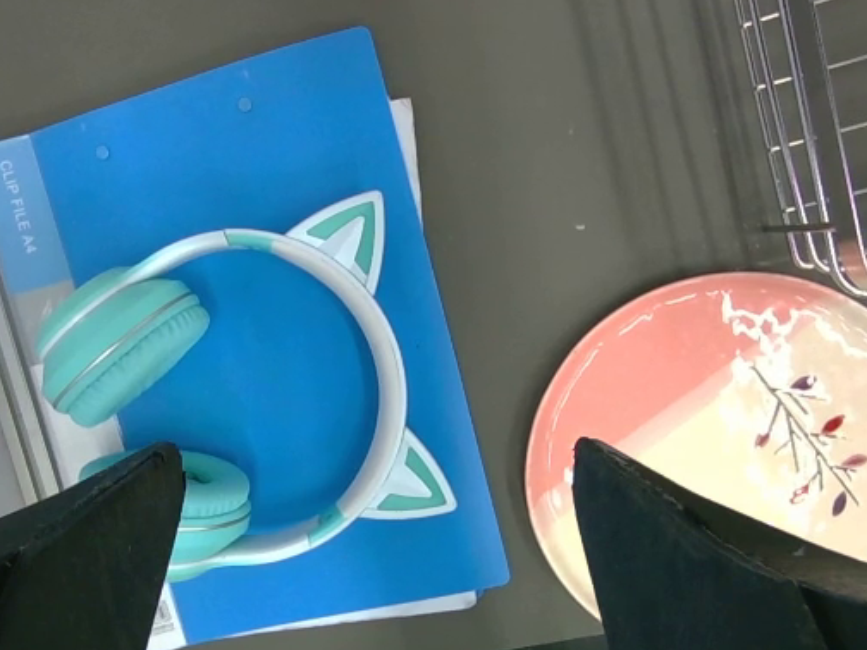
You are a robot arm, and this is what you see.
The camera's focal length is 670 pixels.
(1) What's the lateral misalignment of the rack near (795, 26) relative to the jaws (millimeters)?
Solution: Right: 155 millimeters.
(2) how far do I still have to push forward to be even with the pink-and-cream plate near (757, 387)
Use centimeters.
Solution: 14 centimeters.
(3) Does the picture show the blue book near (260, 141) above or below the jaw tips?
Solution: Above.
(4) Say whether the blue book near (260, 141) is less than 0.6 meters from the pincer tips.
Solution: Yes.
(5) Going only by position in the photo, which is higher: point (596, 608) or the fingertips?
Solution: The fingertips.
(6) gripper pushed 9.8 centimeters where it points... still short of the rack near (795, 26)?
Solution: Yes.
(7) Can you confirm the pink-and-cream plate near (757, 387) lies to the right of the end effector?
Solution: Yes.
